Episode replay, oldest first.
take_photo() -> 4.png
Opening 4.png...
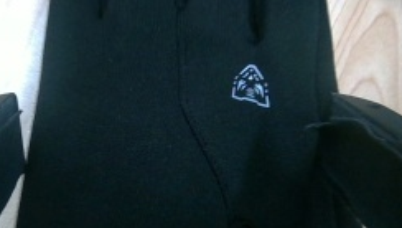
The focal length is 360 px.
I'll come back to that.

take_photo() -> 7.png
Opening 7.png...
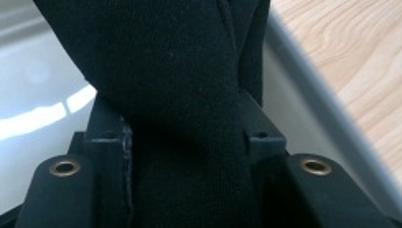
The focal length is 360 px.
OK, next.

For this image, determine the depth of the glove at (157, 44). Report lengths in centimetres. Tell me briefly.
Seen from the camera, the glove at (157, 44) lies at a depth of 8.1 centimetres.
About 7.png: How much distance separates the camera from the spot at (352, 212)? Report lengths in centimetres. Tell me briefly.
Along the camera's viewing axis, the spot at (352, 212) is 6.7 centimetres out.
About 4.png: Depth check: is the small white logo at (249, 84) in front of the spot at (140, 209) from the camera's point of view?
No
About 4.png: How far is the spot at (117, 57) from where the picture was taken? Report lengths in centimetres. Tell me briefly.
Measured from the camera, the spot at (117, 57) is 12.3 centimetres away.
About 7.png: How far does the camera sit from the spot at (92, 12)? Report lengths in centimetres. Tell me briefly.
Along the camera's viewing axis, the spot at (92, 12) is 7.8 centimetres out.
